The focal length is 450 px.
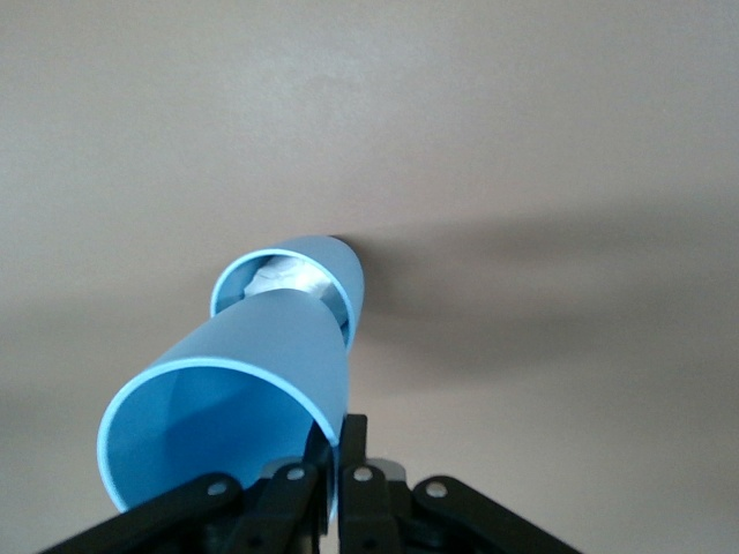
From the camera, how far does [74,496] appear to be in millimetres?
434

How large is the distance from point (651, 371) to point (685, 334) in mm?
34

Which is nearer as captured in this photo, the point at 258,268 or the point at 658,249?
the point at 258,268

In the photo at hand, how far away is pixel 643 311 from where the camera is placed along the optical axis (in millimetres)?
310

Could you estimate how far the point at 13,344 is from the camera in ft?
1.293

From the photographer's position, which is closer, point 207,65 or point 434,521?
point 434,521

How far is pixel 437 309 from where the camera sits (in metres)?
0.331

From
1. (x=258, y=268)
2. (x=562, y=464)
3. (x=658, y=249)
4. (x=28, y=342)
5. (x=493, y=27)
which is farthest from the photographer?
(x=28, y=342)

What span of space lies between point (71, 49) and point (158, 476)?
1.052ft

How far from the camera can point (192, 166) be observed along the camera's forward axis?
32.7 cm

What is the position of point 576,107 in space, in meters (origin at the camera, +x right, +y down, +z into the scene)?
(0.129, -0.109, 0.281)

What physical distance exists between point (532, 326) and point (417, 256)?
0.321 feet

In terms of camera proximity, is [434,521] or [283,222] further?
[283,222]

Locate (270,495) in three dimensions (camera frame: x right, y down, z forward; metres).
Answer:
(-0.025, 0.053, 0.109)

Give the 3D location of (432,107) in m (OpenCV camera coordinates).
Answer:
(0.039, -0.113, 0.294)

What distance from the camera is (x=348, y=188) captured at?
12.42 inches

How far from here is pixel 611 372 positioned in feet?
1.066

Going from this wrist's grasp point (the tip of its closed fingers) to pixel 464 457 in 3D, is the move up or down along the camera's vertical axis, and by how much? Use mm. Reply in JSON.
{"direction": "down", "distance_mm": 85}

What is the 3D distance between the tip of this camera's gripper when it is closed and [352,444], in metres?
0.031

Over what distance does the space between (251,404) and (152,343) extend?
0.220m

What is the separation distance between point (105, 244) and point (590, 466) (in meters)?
0.423

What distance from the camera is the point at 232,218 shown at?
0.334 meters

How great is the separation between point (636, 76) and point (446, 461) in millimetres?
306

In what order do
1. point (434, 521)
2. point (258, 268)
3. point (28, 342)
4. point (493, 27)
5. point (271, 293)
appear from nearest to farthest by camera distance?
point (434, 521)
point (271, 293)
point (258, 268)
point (493, 27)
point (28, 342)

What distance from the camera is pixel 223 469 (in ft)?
0.549

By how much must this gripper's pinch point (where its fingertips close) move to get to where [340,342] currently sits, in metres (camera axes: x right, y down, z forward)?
(-0.002, -0.034, 0.017)

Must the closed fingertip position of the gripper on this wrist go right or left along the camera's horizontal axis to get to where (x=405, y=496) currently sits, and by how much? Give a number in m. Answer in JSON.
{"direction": "right", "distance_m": 0.019}
